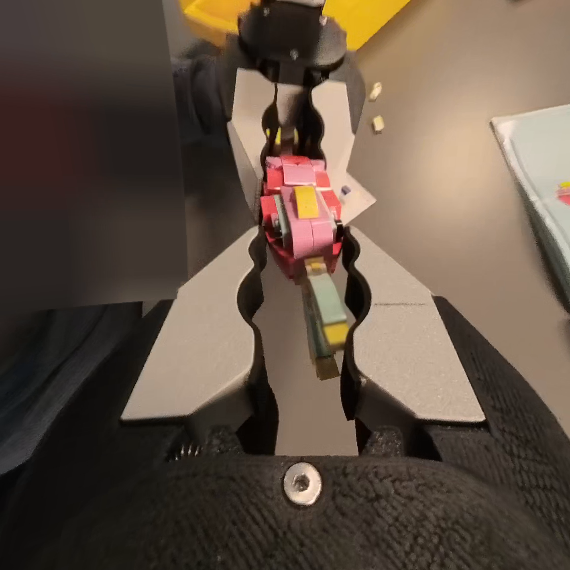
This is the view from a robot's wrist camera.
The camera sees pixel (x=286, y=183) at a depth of 15.1 centimeters.
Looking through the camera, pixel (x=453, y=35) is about 33.3 centimeters away.
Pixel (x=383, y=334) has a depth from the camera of 8.1 centimeters.
